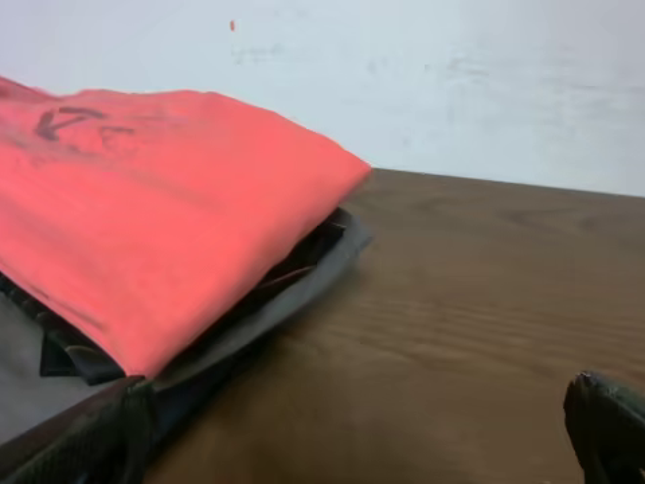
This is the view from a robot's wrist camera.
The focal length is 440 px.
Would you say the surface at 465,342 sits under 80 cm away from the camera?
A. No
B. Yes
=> B.
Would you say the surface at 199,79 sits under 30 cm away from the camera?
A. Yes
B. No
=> B.
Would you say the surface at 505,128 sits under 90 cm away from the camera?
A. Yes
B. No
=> A.
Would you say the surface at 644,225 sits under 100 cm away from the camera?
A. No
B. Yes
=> B.
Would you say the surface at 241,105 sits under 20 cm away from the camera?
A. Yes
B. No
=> B.
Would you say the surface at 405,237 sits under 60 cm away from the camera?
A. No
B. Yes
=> B.
